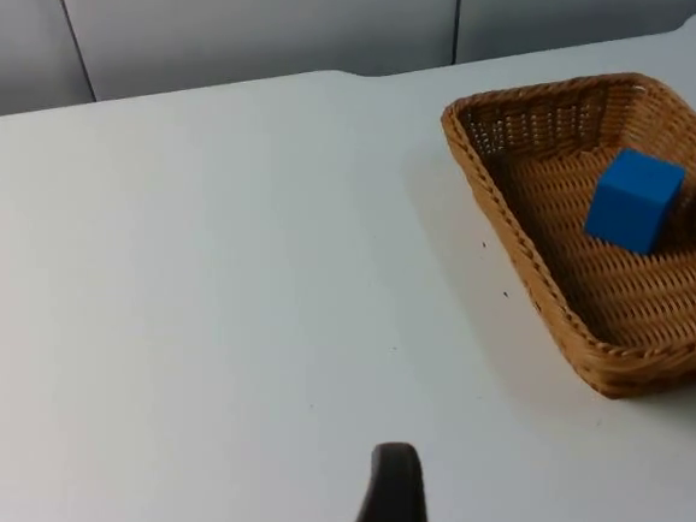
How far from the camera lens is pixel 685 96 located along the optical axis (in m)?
0.737

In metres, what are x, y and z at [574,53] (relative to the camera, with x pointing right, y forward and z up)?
(0.242, 0.803, 0.222)

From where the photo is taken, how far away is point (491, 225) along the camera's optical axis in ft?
1.845

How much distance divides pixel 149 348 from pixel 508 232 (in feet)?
0.876

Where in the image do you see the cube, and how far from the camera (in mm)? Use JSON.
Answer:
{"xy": [633, 200], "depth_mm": 539}

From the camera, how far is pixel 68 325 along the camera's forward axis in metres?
0.544

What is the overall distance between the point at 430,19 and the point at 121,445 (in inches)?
22.44

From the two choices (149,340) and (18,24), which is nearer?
(149,340)

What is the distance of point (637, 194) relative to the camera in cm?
53.5

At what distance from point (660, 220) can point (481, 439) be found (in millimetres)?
213

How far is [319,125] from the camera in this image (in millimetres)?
723

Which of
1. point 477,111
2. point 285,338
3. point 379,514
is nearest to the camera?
point 379,514

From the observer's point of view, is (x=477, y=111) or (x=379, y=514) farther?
(x=477, y=111)

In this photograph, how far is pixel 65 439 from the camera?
0.473 metres

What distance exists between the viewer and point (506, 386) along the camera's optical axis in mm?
495

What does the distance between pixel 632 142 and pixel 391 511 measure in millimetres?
627

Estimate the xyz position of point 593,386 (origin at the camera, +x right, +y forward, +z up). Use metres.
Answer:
(0.161, 0.489, -0.083)

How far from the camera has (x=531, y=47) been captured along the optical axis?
0.872 meters
